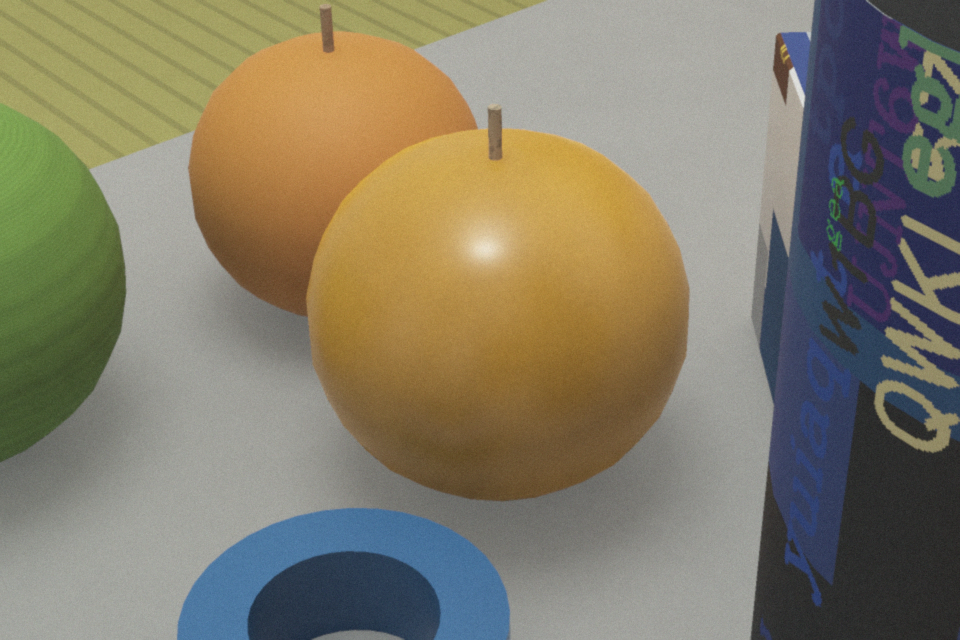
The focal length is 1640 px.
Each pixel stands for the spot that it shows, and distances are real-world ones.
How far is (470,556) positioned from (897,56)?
0.154m

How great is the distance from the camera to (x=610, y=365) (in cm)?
28.9

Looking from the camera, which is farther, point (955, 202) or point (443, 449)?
point (443, 449)

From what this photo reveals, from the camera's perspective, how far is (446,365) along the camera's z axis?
284 mm

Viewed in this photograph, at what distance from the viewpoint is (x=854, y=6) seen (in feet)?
0.504

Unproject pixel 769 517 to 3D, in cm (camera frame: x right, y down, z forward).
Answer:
(3.5, 2.4, 20.1)

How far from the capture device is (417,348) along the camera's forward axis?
0.285 metres

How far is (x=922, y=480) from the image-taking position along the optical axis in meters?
0.165

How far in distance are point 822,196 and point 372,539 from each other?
5.52 inches

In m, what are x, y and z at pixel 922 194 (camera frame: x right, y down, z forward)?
(0.041, -0.012, 0.151)

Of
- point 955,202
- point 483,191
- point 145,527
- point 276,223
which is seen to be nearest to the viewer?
point 955,202

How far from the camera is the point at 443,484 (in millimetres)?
304

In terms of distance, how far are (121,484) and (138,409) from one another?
0.025m

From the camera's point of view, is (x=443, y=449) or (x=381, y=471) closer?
(x=443, y=449)

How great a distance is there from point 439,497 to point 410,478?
0.060 feet

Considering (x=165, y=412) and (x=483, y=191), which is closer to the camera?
(x=483, y=191)

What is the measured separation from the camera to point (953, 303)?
0.501 feet

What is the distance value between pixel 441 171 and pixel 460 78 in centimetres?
19.0

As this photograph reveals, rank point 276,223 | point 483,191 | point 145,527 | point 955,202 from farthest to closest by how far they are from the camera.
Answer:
1. point 276,223
2. point 145,527
3. point 483,191
4. point 955,202

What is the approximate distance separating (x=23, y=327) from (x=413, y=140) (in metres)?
0.091

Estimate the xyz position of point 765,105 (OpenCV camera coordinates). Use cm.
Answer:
(8.1, -6.1, 46.4)

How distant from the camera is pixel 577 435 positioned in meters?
0.292

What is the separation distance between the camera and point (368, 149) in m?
0.340
